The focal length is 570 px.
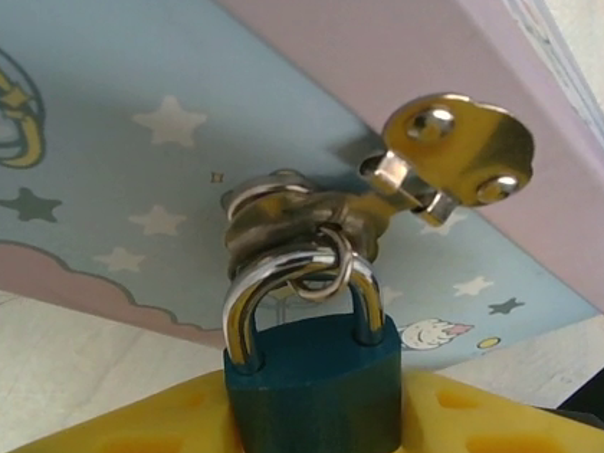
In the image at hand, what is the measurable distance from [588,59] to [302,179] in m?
0.41

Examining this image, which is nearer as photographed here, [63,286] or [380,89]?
[380,89]

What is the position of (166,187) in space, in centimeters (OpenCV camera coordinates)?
(-1.8, -0.5, 7.6)

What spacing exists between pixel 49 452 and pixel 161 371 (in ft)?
0.34

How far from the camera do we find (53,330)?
0.15 metres

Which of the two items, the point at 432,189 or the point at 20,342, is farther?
the point at 20,342

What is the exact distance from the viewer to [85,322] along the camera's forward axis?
0.501ft

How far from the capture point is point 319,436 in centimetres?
8.0

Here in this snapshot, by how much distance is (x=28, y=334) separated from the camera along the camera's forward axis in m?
0.14

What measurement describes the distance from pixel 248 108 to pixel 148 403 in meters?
0.04

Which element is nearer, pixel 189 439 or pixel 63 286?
pixel 189 439

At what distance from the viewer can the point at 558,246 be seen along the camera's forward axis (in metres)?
0.10

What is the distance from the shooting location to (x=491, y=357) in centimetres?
31.3

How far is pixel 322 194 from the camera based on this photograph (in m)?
0.07

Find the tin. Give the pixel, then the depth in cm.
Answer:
(82, 29), 5.6 cm

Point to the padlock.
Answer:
[312, 400]

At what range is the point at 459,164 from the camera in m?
0.07

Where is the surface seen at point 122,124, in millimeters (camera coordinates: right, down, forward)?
(-21, -12, 67)

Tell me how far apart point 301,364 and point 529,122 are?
1.73 inches
